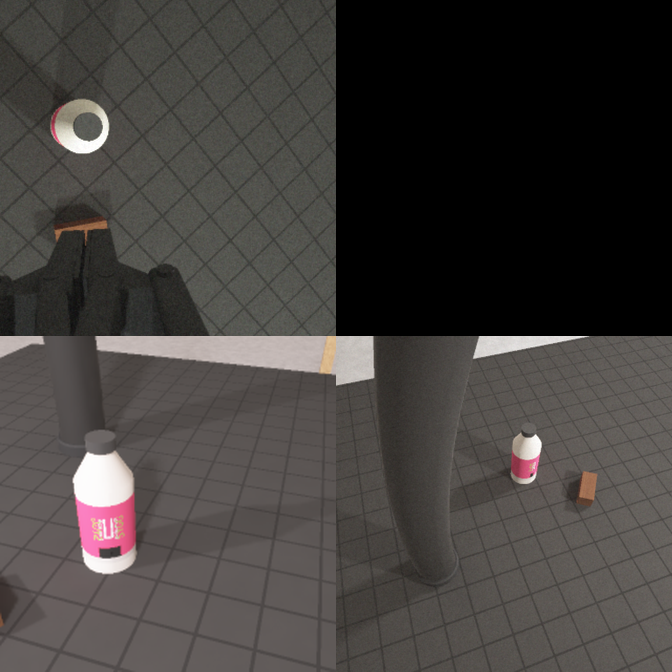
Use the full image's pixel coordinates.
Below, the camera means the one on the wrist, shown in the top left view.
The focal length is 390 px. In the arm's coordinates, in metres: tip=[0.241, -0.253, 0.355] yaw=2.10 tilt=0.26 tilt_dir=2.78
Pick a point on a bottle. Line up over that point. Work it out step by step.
Bottle: pixel (80, 126)
Where the gripper would land: (41, 154)
Offset right in the image ≈ 0.037 m
Offset up in the image ≈ 0.038 m
Image right, in the arm's axes = (cos(yaw), sin(yaw)) = (cos(2.10), sin(2.10)) = (-0.505, 0.863)
Image up, in the arm's axes = (-sin(yaw), cos(yaw)) = (-0.863, -0.505)
Move = offset right · image right + offset up · image up = 0.037 · (-0.505, 0.863) + 0.038 · (-0.863, -0.505) = (-0.051, 0.013) m
Target = tip + move = (0.241, -0.253) + (-0.051, 0.013) = (0.190, -0.240) m
Length of the move = √((-0.051)² + 0.013²) = 0.053 m
Lined up to begin with (within 0.02 m)? 0.053 ≥ 0.02, so no
